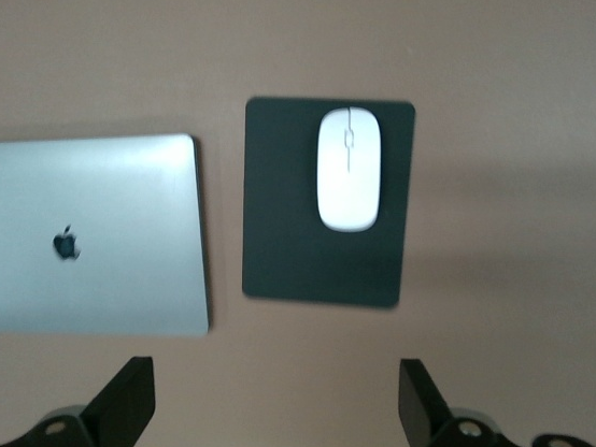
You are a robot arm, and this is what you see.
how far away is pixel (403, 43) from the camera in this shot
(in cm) 38.6 cm
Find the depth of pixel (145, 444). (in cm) 49.3 cm
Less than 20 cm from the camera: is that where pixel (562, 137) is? nope
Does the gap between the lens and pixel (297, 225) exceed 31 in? nope
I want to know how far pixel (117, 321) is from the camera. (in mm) 463 mm
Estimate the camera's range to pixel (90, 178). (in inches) 17.2 in
